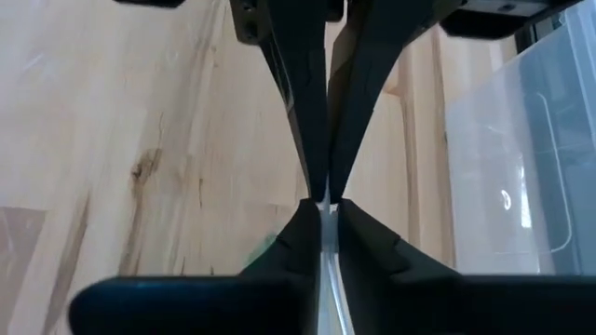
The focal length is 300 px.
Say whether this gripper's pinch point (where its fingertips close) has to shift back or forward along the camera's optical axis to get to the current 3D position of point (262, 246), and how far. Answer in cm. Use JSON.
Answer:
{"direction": "forward", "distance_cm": 13.8}

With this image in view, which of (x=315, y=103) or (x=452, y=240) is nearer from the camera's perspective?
(x=315, y=103)

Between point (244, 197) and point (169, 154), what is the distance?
0.07 meters

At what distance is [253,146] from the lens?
0.877 feet

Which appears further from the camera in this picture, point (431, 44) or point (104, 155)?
point (431, 44)

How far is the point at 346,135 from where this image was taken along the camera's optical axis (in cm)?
10.4

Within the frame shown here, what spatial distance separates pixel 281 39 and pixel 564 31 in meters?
0.25

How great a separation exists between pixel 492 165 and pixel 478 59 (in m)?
0.15

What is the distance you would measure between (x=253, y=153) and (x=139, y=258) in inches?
4.68

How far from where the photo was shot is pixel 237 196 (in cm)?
25.1

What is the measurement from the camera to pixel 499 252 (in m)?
0.33

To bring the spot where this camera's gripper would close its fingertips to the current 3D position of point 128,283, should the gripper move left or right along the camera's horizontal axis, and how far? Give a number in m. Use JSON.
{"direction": "left", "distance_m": 0.030}

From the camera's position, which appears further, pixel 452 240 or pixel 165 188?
pixel 452 240

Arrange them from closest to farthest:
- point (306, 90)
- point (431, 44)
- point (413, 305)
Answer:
point (413, 305) < point (306, 90) < point (431, 44)

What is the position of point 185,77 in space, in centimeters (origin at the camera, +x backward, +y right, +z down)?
(-26.3, -9.7, -7.8)

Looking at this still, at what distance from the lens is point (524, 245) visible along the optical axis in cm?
34.0

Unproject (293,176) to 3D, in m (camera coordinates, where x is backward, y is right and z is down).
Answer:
(-0.272, -0.003, 0.009)

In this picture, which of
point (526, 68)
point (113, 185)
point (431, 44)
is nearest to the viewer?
point (113, 185)

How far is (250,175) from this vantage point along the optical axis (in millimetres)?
260

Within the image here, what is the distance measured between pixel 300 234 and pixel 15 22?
0.29 meters

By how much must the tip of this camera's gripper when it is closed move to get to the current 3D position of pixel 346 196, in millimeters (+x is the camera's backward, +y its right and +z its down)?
(-175, 36, 10)

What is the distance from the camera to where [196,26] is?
0.915 ft

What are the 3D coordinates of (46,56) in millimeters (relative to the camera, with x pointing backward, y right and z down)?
(-231, -193, -85)

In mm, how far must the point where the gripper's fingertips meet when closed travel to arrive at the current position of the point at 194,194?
161

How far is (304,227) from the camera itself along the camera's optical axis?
0.08 metres

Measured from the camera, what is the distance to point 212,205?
243mm

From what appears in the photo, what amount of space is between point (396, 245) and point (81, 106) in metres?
0.25
